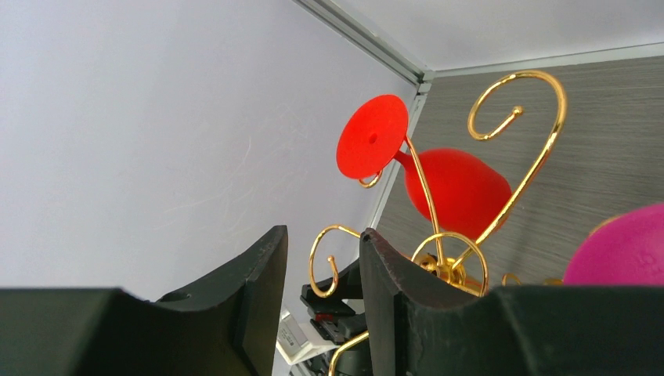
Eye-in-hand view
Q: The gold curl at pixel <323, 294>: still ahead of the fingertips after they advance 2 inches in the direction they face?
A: Yes.
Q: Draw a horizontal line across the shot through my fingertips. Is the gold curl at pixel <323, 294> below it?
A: Yes.
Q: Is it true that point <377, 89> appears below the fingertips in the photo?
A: No.
